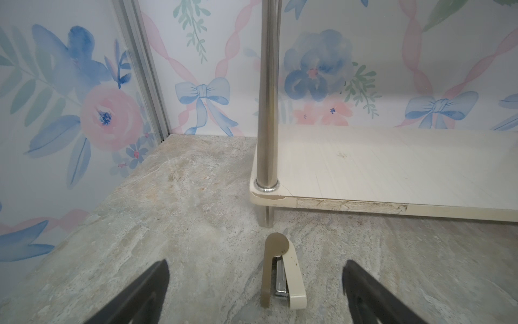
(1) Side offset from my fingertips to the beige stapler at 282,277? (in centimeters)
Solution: right: 2.9
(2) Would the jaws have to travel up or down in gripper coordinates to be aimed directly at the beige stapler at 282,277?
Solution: down
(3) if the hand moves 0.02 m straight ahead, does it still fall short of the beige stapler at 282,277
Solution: yep
